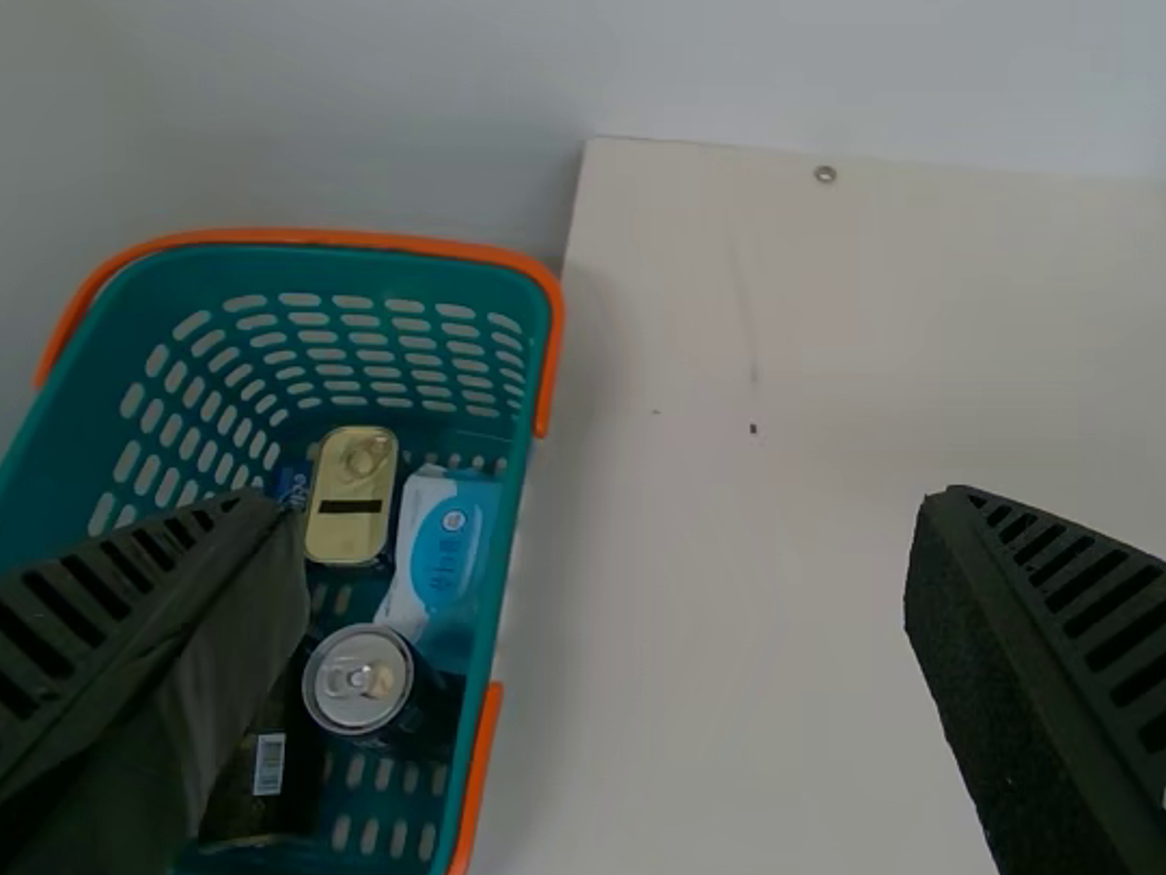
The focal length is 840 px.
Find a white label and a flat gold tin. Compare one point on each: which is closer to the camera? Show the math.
White label: pixel (272, 764), depth ≈ 47.5 cm
Flat gold tin: pixel (354, 488), depth ≈ 57.3 cm
Depths: 47.5 < 57.3
Closer: white label
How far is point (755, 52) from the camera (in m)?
0.525
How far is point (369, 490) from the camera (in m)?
0.572
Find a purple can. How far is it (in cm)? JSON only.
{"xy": [358, 677], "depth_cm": 41.4}
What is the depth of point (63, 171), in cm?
55.8
